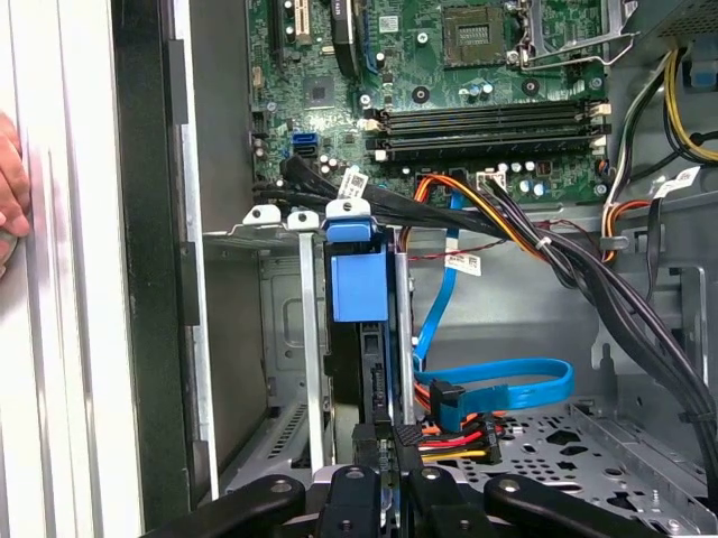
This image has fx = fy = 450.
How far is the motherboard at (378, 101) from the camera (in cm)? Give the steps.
Real size ≈ 24.0 cm
Opposite edges: (252, 101), (605, 101)
Size in pixels = 605 − 252 = 353 px
Depth = focal length × real size ÷ size in pixels = 450 × 24.0 ÷ 353 = 30.6 cm
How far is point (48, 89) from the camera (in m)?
0.349
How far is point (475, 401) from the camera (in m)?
0.181
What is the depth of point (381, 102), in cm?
31.2
